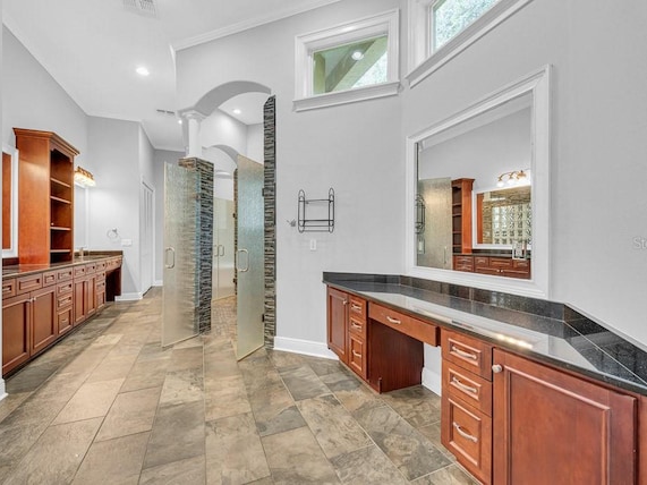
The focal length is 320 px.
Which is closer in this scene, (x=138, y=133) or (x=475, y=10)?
(x=475, y=10)

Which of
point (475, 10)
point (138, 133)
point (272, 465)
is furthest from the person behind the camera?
point (138, 133)

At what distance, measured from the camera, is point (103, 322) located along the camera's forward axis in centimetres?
466

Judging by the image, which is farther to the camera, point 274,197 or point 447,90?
point 274,197

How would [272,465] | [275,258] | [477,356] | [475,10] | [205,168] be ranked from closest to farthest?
[477,356] < [272,465] < [475,10] < [275,258] < [205,168]

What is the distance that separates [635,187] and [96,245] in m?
7.26

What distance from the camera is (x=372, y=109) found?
2.99 metres

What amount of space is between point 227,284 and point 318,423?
16.1ft

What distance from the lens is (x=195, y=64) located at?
12.9 feet

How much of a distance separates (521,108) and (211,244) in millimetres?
3757

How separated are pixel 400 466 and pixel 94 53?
5447mm

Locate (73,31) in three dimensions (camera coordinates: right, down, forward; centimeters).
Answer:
(-281, -238, 377)

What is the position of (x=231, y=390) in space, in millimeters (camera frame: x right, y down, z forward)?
(-713, 1158, 2562)

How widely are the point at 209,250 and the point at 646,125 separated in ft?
13.8

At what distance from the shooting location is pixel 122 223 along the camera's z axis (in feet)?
20.3

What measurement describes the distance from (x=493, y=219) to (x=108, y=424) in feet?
9.05

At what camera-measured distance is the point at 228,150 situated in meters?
5.81

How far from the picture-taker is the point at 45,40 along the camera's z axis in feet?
13.0

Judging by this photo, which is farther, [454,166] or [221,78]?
[221,78]

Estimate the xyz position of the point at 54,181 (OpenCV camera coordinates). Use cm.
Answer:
(-349, -79, 437)

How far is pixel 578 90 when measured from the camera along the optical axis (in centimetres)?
140

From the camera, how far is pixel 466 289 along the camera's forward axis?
2161 mm

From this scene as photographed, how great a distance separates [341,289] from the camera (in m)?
2.79
